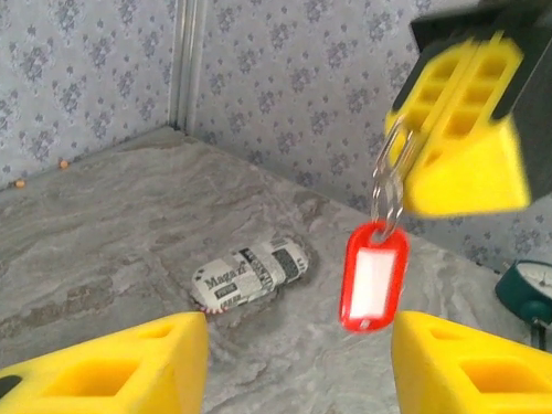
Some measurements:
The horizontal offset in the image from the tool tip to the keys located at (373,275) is 26 mm to the right.
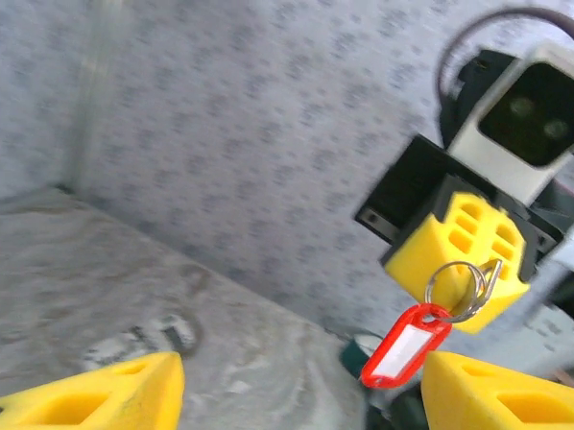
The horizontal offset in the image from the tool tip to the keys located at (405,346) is 40 mm to the right.
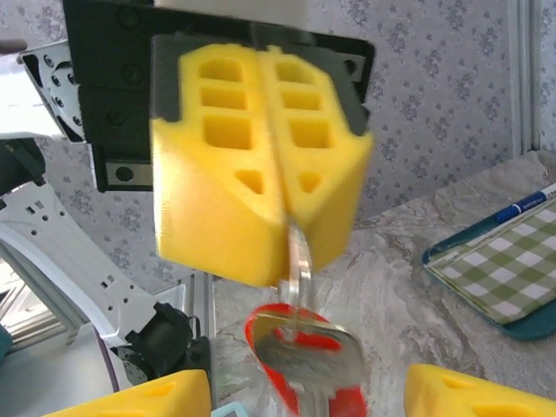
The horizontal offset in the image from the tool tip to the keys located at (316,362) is 2 mm to the right.
